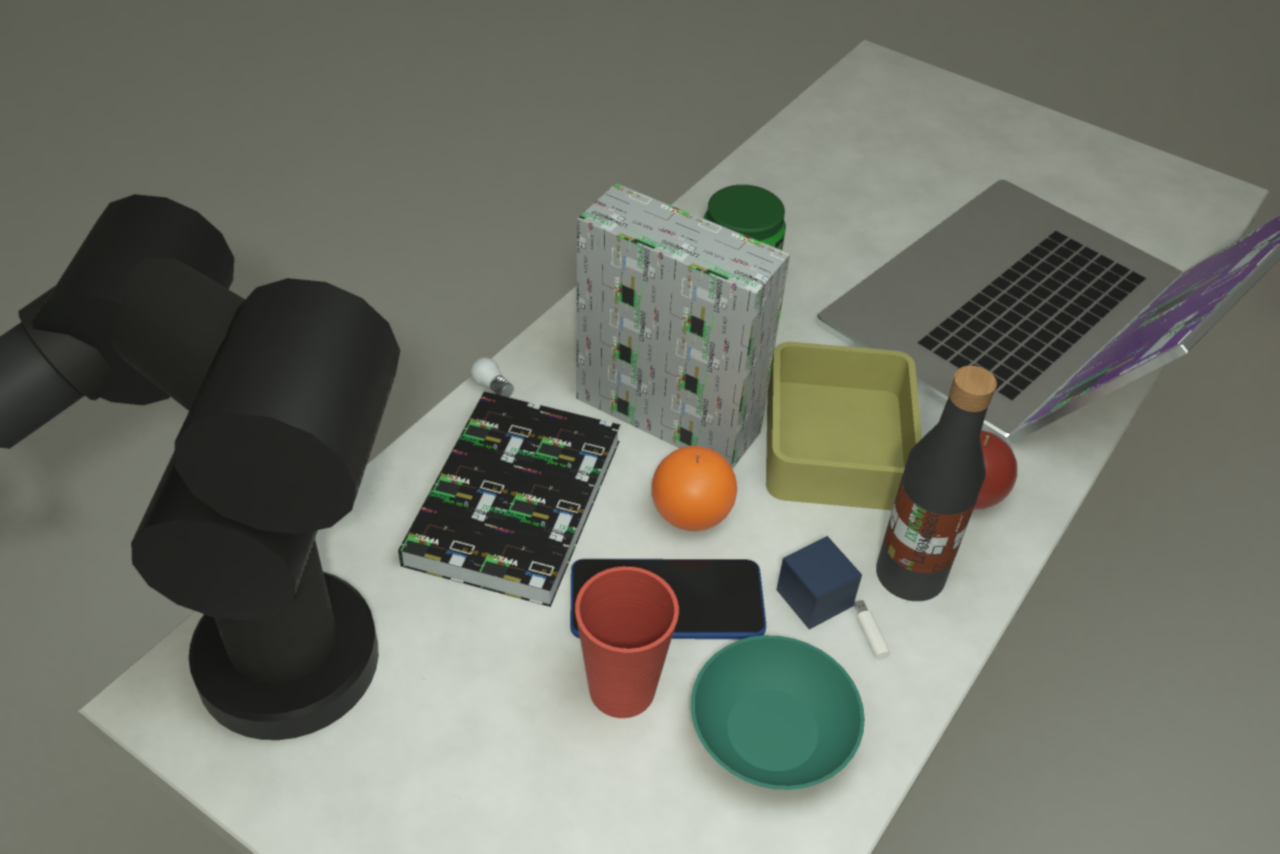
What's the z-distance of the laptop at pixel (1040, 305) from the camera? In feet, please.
It's about 4.2 ft away.

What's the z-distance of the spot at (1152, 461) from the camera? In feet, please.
It's about 7.1 ft away.

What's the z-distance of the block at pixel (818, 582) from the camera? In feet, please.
It's about 3.3 ft away.

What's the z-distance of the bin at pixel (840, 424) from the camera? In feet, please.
It's about 3.9 ft away.

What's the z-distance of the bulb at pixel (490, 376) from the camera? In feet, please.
It's about 3.8 ft away.

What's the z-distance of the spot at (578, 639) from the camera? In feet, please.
It's about 3.3 ft away.

